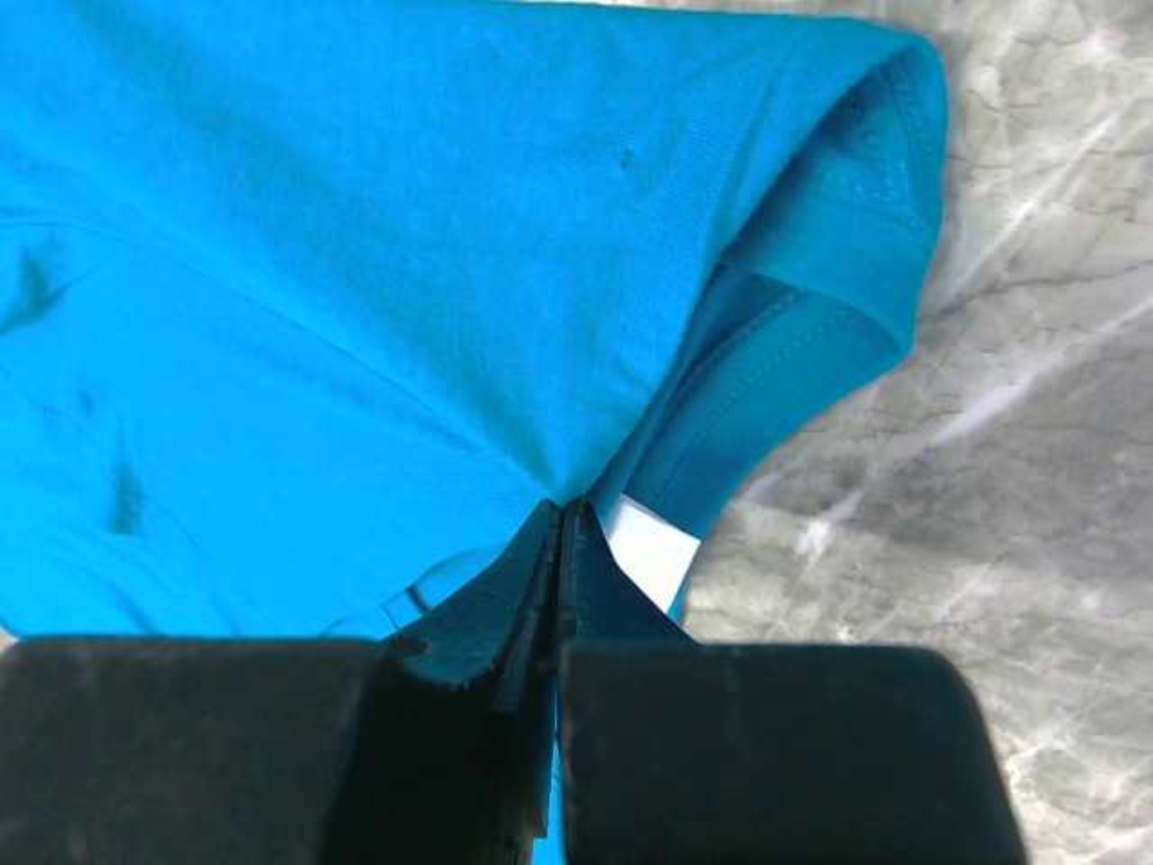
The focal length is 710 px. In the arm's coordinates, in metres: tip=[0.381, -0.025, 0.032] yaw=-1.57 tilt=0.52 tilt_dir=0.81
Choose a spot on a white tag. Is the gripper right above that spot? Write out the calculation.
White tag: pixel (651, 548)
Where the gripper would land: (596, 476)
Error right in the picture ≈ 0.016 m
Error up in the picture ≈ -0.012 m
Picture right, in the arm's axes = (cos(yaw), sin(yaw)) = (cos(-1.57), sin(-1.57)) = (0.001, -1.000)
Picture up, in the arm's axes = (-sin(yaw), cos(yaw)) = (1.000, 0.001)
Move = error right * picture right + error up * picture up = 0.016 * (0.001, -1.000) + (-0.012) * (1.000, 0.001) = (-0.012, -0.016) m
Target = tip + move = (0.381, -0.025) + (-0.012, -0.016) = (0.369, -0.041) m
Length of the move = sqrt((-0.012)^2 + (-0.016)^2) = 0.02000 m
Lined up (within 0.02 m)? 0.02000 >= 0.02, so no
